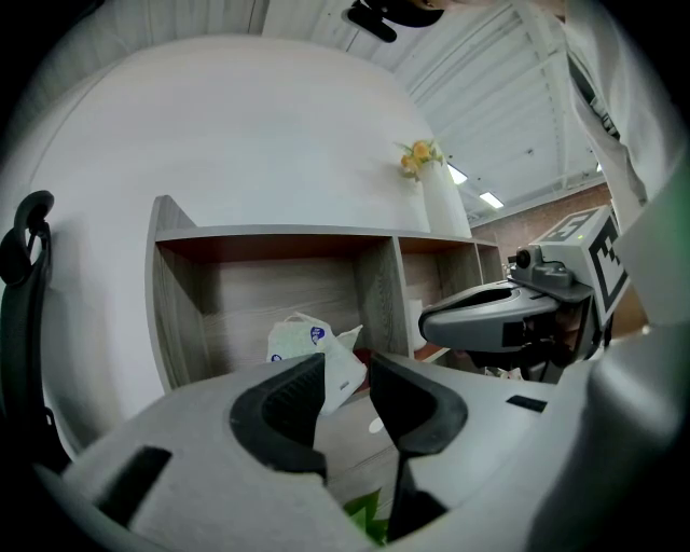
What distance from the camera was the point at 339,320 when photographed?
1.049 ft

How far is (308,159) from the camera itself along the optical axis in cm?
34.2

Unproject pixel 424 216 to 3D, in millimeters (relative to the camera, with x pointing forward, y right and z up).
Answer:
(495, 259, 196)

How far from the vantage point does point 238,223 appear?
26.3cm

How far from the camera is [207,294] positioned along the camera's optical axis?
225mm

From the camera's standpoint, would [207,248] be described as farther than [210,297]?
No

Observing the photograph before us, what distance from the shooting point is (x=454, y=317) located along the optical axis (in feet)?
0.341

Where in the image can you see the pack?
(297, 336)

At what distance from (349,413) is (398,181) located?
0.649 metres

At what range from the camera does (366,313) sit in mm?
323

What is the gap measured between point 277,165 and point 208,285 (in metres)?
0.285

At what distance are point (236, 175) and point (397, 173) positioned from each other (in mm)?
462

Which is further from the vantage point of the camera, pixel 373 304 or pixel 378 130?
pixel 378 130

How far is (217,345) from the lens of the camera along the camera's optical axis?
21.9 centimetres

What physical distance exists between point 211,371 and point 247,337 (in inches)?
3.45

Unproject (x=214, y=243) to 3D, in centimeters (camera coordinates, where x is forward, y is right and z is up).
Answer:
(15.2, -14.8, 3.6)

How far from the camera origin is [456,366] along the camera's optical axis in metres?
0.420

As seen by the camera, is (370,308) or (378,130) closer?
(370,308)
